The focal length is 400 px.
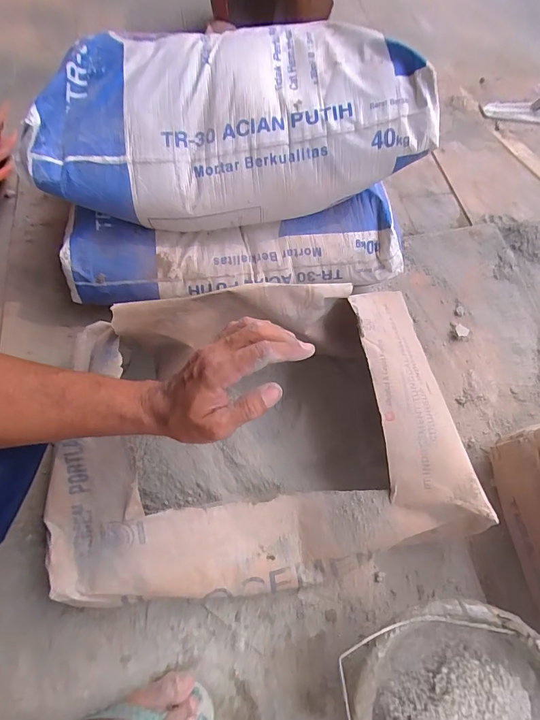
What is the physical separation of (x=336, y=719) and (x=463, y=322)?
0.669 meters

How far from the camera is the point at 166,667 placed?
0.514 meters

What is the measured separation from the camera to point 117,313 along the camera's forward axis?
0.493 m

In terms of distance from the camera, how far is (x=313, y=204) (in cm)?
62.1

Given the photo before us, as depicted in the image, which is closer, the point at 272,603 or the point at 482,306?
the point at 272,603

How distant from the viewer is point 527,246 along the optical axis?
0.853m

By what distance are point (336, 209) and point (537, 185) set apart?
0.595 meters

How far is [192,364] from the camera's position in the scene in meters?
0.369

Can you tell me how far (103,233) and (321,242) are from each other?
0.351 meters

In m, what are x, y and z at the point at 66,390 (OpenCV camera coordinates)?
(-0.188, 0.029, 0.366)

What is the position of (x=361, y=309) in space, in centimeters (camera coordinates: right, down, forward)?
(12.0, -6.6, 52.0)

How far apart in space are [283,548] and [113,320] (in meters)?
0.378

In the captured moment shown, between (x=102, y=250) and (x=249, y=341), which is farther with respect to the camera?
(x=102, y=250)

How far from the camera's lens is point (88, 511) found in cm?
48.4

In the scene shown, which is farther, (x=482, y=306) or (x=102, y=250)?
(x=482, y=306)

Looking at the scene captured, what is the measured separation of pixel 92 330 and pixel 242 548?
374mm

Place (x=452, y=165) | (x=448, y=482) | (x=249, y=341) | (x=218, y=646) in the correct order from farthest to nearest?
(x=452, y=165), (x=218, y=646), (x=448, y=482), (x=249, y=341)

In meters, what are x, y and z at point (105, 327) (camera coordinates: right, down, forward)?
(-0.238, -0.047, 0.573)

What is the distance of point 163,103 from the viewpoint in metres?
0.564

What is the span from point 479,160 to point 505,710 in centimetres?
111.0

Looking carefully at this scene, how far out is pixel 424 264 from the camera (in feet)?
2.755

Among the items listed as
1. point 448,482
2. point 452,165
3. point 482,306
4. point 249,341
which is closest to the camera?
point 249,341

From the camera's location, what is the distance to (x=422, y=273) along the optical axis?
32.75 inches
